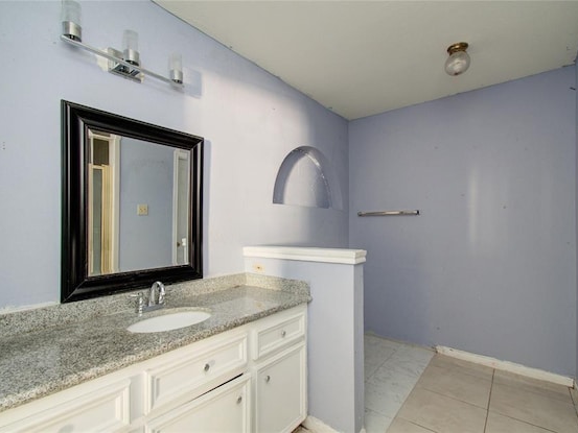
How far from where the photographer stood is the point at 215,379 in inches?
47.3

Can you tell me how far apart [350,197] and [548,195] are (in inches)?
65.8

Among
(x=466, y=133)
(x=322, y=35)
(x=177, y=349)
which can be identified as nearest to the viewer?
(x=177, y=349)

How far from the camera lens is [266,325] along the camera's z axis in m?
1.45

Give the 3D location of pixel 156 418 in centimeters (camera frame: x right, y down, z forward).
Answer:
(-47, 72, 101)

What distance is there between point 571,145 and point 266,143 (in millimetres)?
2301

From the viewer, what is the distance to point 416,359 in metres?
2.61

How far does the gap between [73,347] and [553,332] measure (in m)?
3.08

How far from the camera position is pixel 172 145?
1589 mm

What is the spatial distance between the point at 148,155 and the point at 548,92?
296 cm

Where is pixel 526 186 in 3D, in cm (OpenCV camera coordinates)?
(192, -25, 237)

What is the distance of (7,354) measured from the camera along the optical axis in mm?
903

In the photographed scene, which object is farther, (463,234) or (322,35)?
(463,234)

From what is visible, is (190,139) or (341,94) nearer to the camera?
(190,139)

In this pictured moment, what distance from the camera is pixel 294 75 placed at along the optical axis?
233 cm

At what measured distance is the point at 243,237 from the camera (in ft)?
6.61

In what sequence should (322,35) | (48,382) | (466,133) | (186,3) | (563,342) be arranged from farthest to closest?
(466,133)
(563,342)
(322,35)
(186,3)
(48,382)

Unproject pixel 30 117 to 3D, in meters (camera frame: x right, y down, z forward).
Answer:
(-1.03, -0.40, 1.11)

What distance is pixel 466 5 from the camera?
5.22ft

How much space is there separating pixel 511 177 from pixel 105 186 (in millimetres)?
2936

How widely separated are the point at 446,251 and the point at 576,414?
4.30 feet

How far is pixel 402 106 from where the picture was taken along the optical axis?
297 cm

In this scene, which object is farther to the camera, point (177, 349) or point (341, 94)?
point (341, 94)
